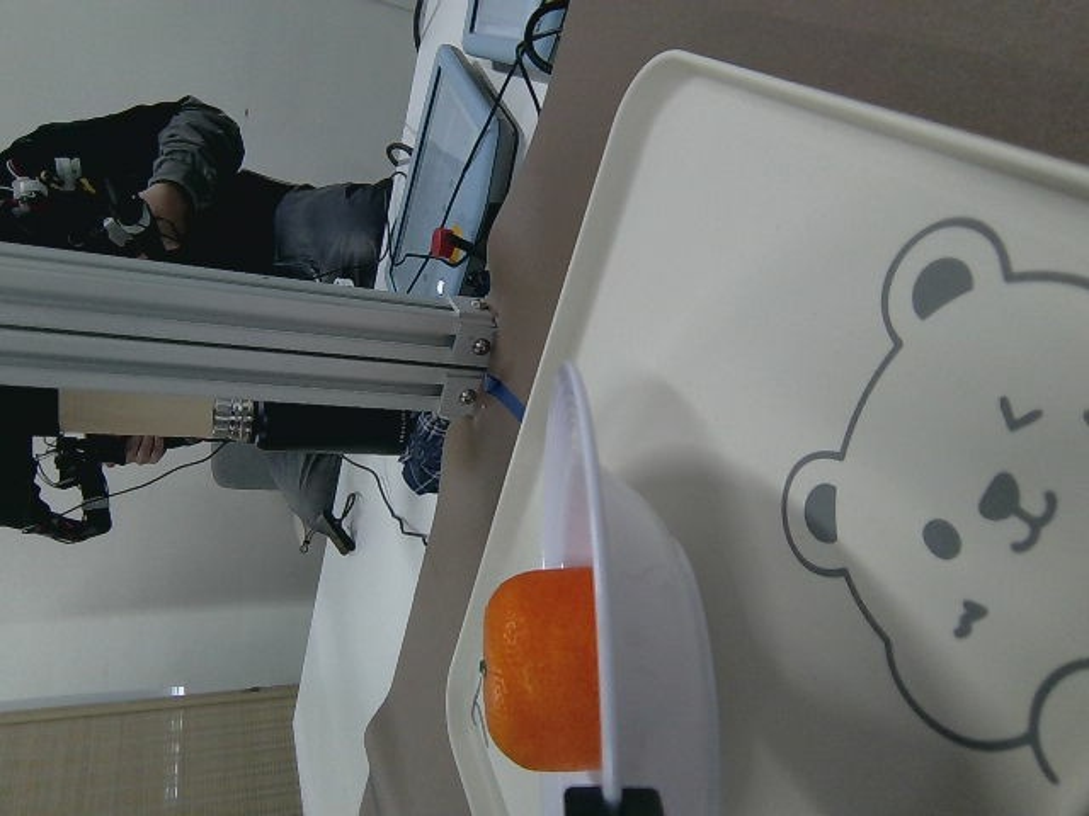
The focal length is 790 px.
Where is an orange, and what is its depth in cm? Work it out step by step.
Location: (545, 672)
Opposite edges: (535, 572), (544, 771)
Apparent size = √((544 − 535)² + (771 − 572)²) = 199 px
Real size ≈ 5.5 cm
Depth = focal length × real size ÷ apparent size = 790 × 5.5 ÷ 199 = 21.8 cm
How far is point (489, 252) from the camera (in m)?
0.47
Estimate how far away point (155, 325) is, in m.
0.39
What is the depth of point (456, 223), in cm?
77.4
